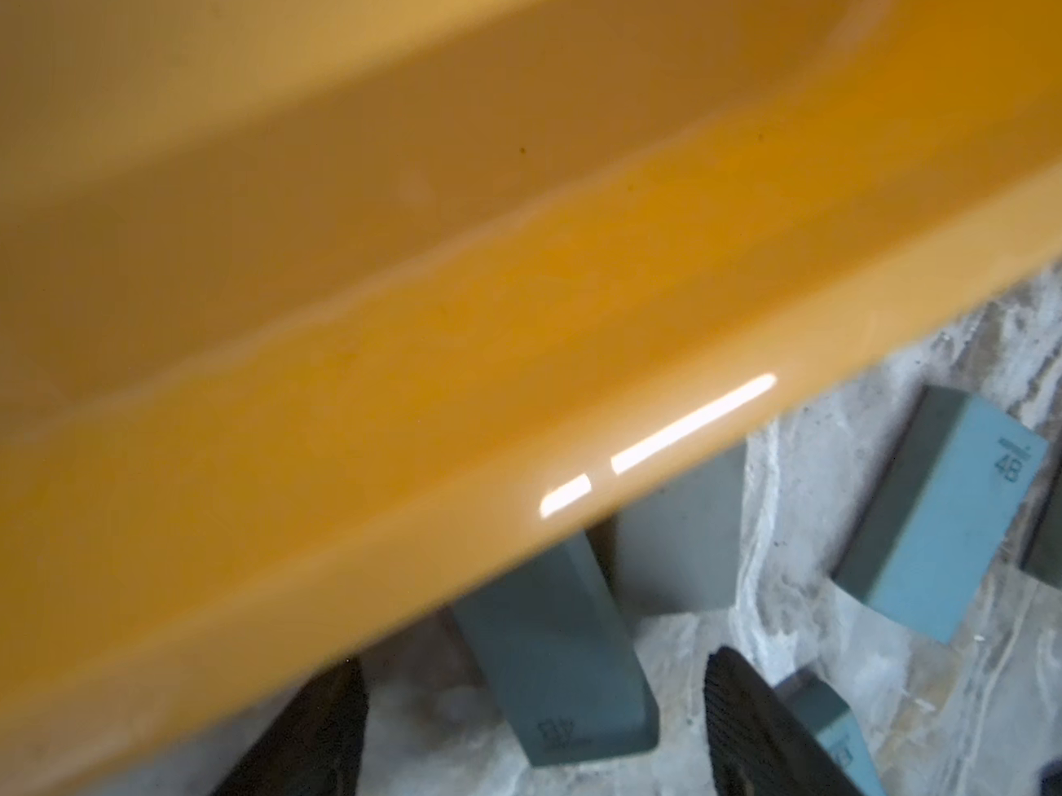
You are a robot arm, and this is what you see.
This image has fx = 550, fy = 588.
Which appears later when sweeping across the photo from right to left, the blue-grey eraser located at (966, 460) or the grey-blue eraser located at (542, 626)?
Answer:
the grey-blue eraser
When shrinking the frame from the left edge only, which survives the crop longest, the blue eraser located at (814, 701) or the grey-blue eraser located at (542, 626)?
Answer:
the blue eraser
If you swept your eyes up from the bottom edge of the picture, which of the grey-blue eraser located at (542, 626) or the blue-grey eraser located at (966, 460) would you come to first?
Answer:
the grey-blue eraser
In standard pixel coordinates, does the grey eraser located at (672, 532) have a larger x-coordinate than the blue-grey eraser located at (966, 460)?
Answer:
no
